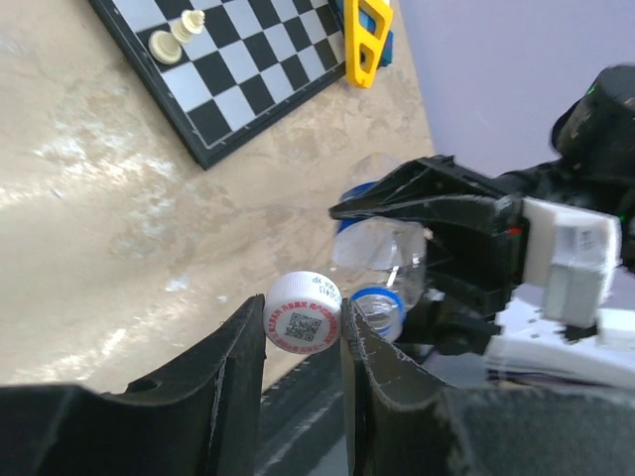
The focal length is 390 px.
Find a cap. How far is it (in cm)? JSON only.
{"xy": [303, 302], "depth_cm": 13.0}
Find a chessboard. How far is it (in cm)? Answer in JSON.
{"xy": [265, 55], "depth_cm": 41.3}
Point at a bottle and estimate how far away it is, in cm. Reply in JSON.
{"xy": [378, 253], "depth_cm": 23.4}
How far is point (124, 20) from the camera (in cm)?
30.7
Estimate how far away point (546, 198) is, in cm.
26.5
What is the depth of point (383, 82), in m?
0.624
